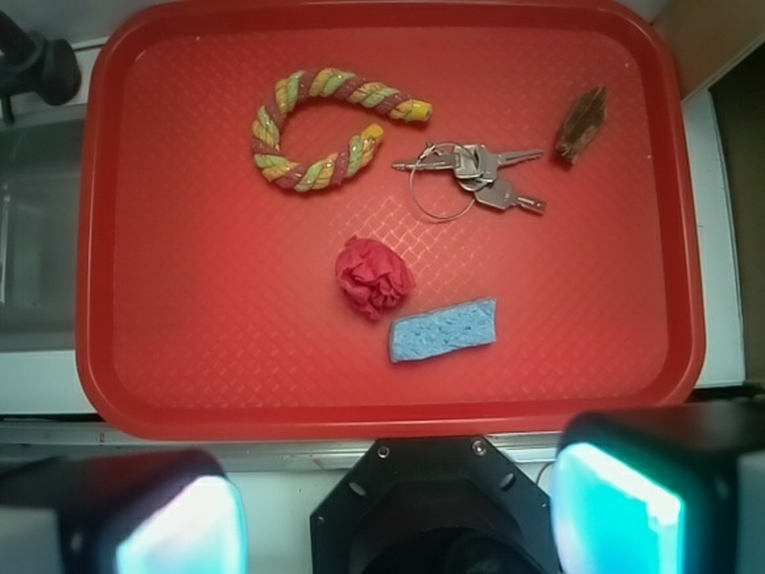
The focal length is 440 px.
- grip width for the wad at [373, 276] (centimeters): 4.7
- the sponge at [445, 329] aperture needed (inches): 1.0
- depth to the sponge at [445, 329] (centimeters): 26.7
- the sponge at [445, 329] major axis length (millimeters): 68
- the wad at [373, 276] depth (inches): 9.8
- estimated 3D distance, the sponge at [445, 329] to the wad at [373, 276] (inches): 2.2
